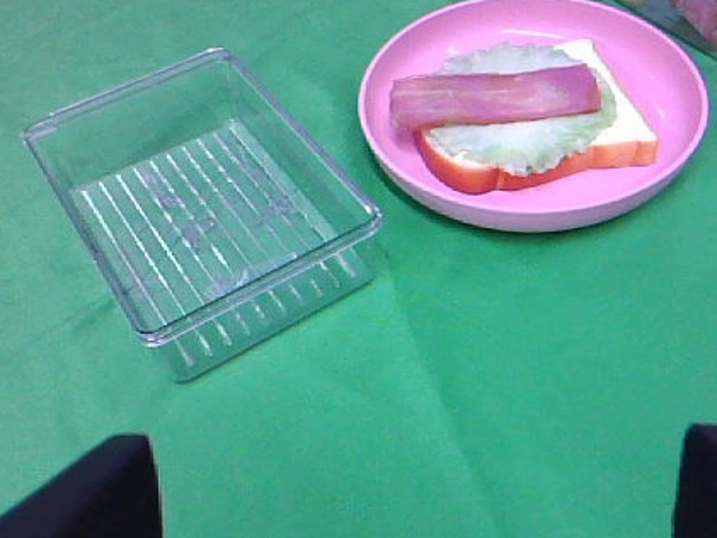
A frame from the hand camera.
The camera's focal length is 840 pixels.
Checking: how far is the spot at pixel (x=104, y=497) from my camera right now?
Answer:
10.2 centimeters
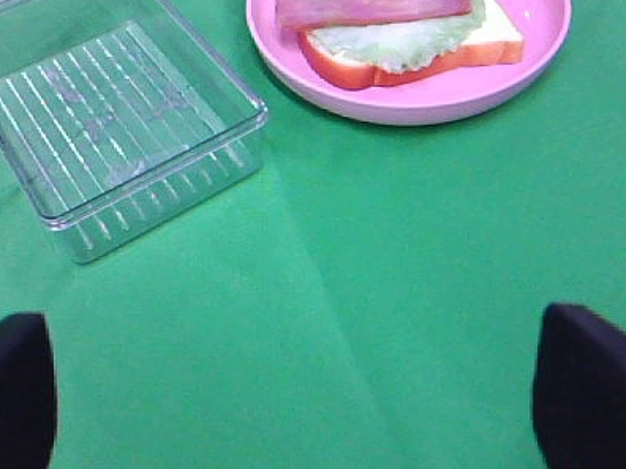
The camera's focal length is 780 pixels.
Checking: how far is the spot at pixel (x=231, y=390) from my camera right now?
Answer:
38.6 centimeters
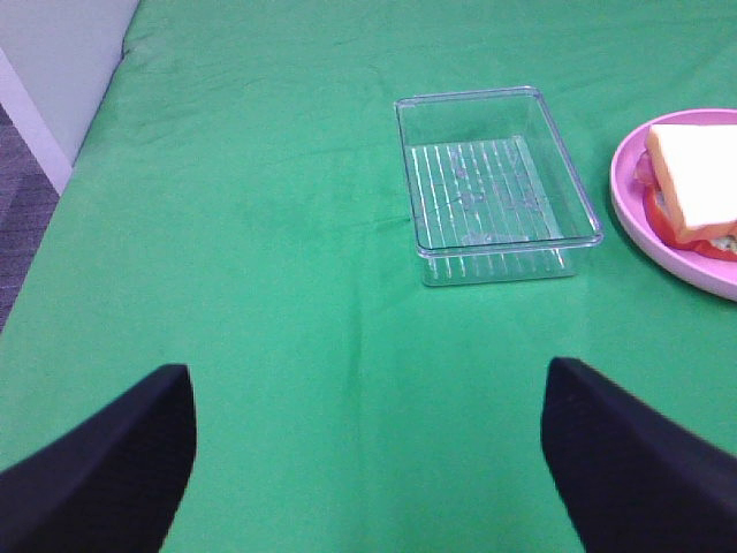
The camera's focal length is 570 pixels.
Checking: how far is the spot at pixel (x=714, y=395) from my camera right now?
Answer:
37.5 centimeters
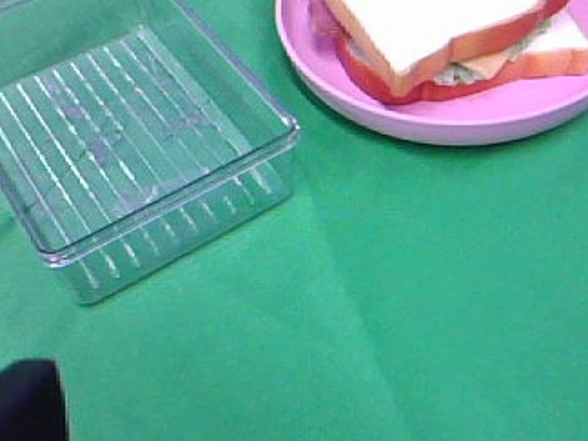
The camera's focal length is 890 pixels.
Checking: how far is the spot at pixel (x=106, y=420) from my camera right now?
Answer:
39.8 centimeters
